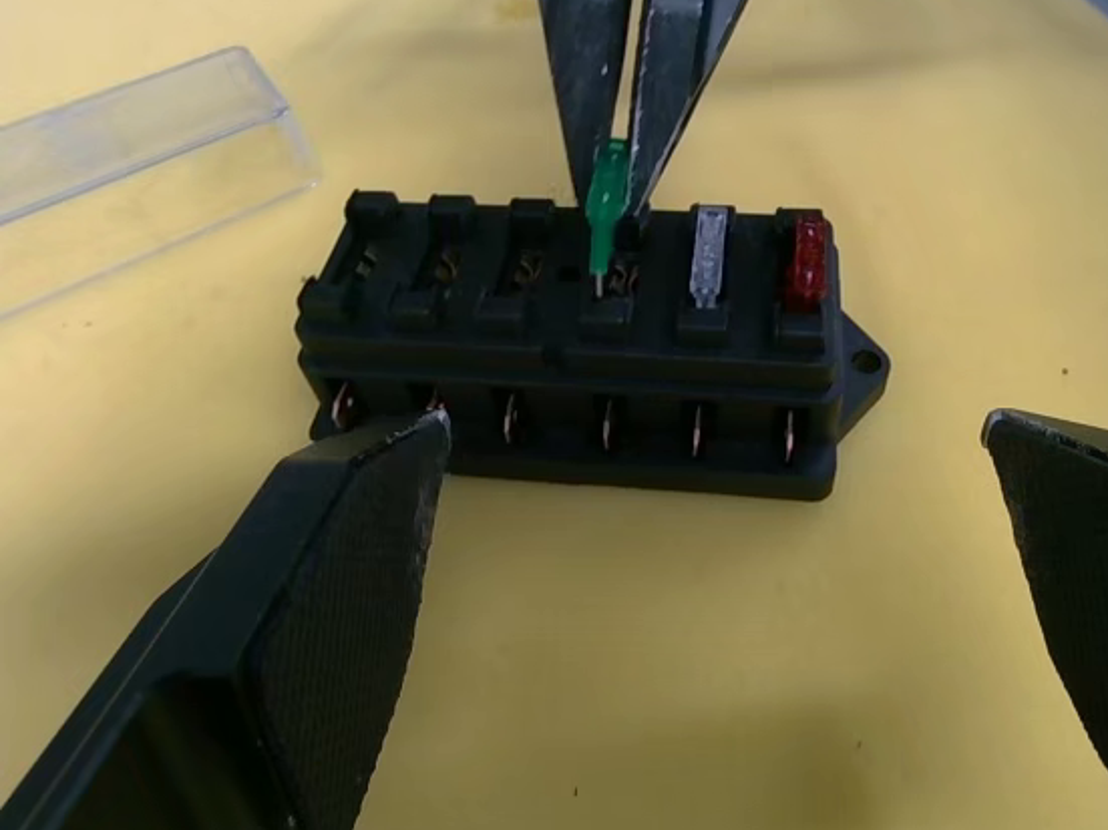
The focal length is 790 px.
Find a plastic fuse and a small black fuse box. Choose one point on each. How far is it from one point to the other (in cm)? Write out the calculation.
Plastic fuse: pixel (610, 214), depth ≈ 12.0 cm
Small black fuse box: pixel (590, 352), depth ≈ 12.2 cm
Difference across the image ≈ 2.1 cm
Depth difference = 12.2 − 12.0 = 0.2 cm
Distance = √(difference across the image² + depth difference²) = √(2.1² + 0.2²) = 2.1 cm
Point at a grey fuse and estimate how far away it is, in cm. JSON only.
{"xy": [710, 256], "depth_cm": 12.7}
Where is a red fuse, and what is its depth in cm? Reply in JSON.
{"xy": [803, 260], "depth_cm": 12.4}
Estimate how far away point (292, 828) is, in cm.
6.3
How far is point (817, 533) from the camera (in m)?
0.129
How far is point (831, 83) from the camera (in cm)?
20.2
